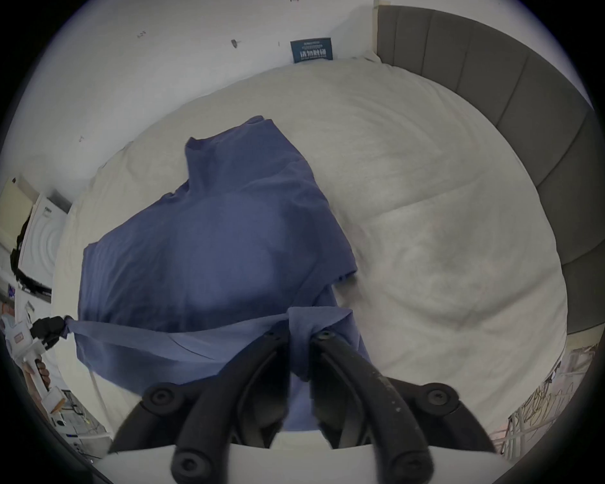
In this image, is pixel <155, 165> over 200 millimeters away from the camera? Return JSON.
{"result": true}

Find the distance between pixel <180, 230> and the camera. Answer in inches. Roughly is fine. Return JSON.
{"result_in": 9}

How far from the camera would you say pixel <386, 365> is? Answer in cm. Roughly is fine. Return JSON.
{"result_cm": 14}

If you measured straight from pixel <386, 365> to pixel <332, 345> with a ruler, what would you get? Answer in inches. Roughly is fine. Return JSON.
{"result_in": 5}

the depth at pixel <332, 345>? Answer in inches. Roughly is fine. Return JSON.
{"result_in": 3}

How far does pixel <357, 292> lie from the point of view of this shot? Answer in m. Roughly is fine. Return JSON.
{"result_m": 0.17}

